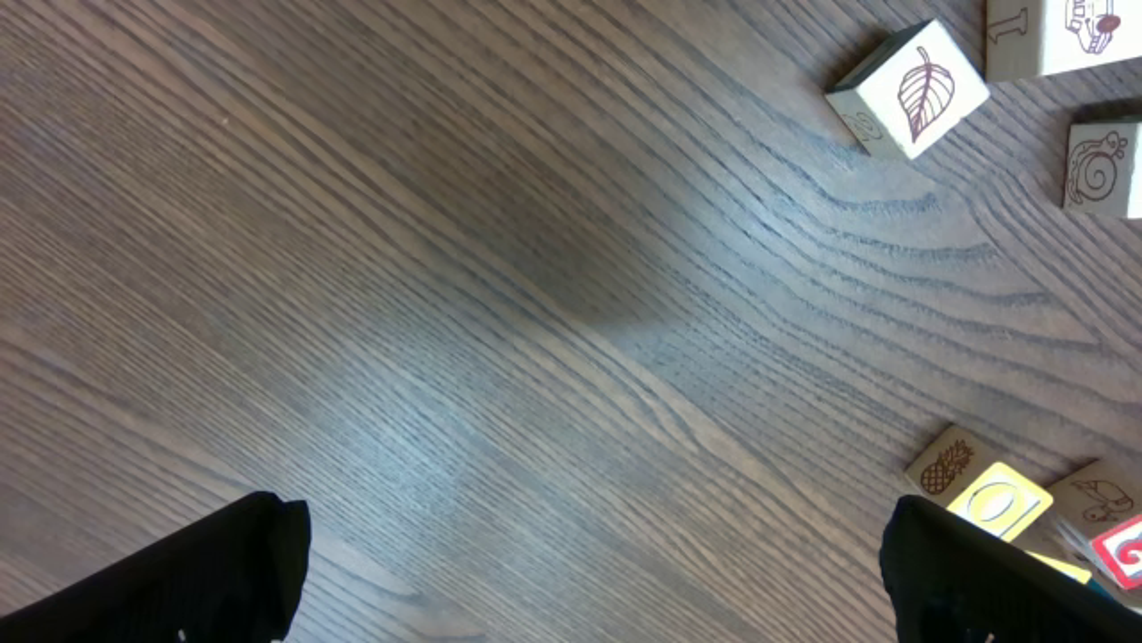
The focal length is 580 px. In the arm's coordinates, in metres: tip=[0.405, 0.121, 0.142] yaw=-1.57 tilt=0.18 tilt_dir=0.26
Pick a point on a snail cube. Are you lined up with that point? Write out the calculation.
Snail cube: at (1100, 193)
Going straight down, the gripper lands at: (588, 307)
Error right in the image ~ 0.173 m
Error up in the image ~ 0.050 m
Image right, in the arm's axes = (cos(yaw), sin(yaw)) = (cos(-1.57), sin(-1.57)) = (0.001, -1.000)
Image up, in the arm's axes = (-sin(yaw), cos(yaw)) = (1.000, 0.001)
Move = error right * image right + error up * image up = 0.173 * (0.001, -1.000) + 0.050 * (1.000, 0.001) = (0.050, -0.173) m
Target = tip + move = (0.405, 0.121) + (0.050, -0.173) = (0.455, -0.052) m
Distance to move = sqrt(0.050**2 + (-0.173)**2) = 0.180 m
Lined up (within 0.02 m)? 0.180 >= 0.02, so no
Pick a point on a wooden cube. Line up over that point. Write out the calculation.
Wooden cube: at (902, 99)
Going straight down, the gripper lands at: (588, 307)
Error right in the image ~ 0.096 m
Error up in the image ~ 0.078 m
Image right, in the arm's axes = (cos(yaw), sin(yaw)) = (cos(-1.57), sin(-1.57)) = (0.001, -1.000)
Image up, in the arm's axes = (-sin(yaw), cos(yaw)) = (1.000, 0.001)
Move = error right * image right + error up * image up = 0.096 * (0.001, -1.000) + 0.078 * (1.000, 0.001) = (0.078, -0.096) m
Target = tip + move = (0.405, 0.121) + (0.078, -0.096) = (0.483, 0.025) m
Distance to move = sqrt(0.078**2 + (-0.096)**2) = 0.124 m
Lined up to begin with (within 0.02 m)? 0.124 >= 0.02, so no
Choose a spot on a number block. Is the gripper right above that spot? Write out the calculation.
Number block: at (957, 472)
Going straight down, the gripper lands at: (588, 307)
Error right in the image ~ 0.146 m
Error up in the image ~ -0.057 m
Image right, in the arm's axes = (cos(yaw), sin(yaw)) = (cos(-1.57), sin(-1.57)) = (0.001, -1.000)
Image up, in the arm's axes = (-sin(yaw), cos(yaw)) = (1.000, 0.001)
Move = error right * image right + error up * image up = 0.146 * (0.001, -1.000) + (-0.057) * (1.000, 0.001) = (-0.057, -0.146) m
Target = tip + move = (0.405, 0.121) + (-0.057, -0.146) = (0.348, -0.025) m
Distance to move = sqrt((-0.057)**2 + (-0.146)**2) = 0.157 m
Lined up (within 0.02 m)? 0.157 >= 0.02, so no
